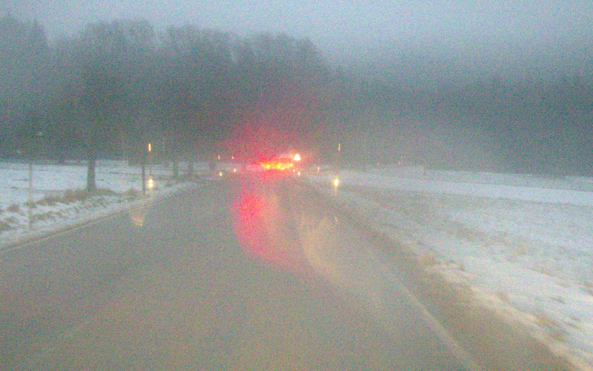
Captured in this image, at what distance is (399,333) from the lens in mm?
10060

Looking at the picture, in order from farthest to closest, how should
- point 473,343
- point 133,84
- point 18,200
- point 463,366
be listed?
point 133,84
point 18,200
point 473,343
point 463,366

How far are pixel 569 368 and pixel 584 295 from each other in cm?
646

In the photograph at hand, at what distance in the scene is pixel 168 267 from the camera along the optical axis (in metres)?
16.0

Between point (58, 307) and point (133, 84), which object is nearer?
point (58, 307)

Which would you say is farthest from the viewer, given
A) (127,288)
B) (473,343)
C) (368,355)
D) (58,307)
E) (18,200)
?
(18,200)

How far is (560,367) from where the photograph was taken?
827cm

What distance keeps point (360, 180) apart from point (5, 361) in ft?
132

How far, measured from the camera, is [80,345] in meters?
9.46

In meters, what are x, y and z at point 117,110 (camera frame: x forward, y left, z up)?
(53.67, 8.57, 3.57)

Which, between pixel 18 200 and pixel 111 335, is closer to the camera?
pixel 111 335

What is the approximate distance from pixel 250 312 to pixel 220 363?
2.54 m

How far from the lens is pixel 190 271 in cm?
1557

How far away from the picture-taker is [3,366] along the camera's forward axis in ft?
27.5

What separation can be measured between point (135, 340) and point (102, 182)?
45.9 m

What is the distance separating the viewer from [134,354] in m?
8.79

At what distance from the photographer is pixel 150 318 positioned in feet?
36.1

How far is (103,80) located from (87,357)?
45.4 metres

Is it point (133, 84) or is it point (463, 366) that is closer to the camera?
point (463, 366)

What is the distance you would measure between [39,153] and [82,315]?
1764 centimetres

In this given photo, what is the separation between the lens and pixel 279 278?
595 inches

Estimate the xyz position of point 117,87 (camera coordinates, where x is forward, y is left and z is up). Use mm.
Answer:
(53015, 8452, 4583)

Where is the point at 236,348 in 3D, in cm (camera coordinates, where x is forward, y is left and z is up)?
(928, 50, -134)
